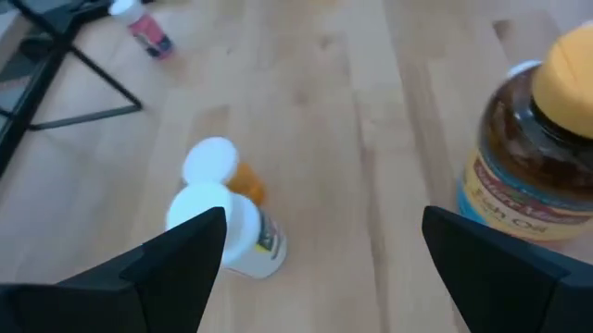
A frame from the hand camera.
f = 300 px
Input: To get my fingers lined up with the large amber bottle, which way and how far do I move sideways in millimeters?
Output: right by 91
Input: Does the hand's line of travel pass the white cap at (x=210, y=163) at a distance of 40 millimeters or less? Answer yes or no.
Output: No
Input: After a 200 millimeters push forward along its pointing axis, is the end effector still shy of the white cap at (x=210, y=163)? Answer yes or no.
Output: No
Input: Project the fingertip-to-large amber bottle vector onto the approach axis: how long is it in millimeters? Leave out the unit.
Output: 26
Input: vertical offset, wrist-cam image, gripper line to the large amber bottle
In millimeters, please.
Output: up by 4
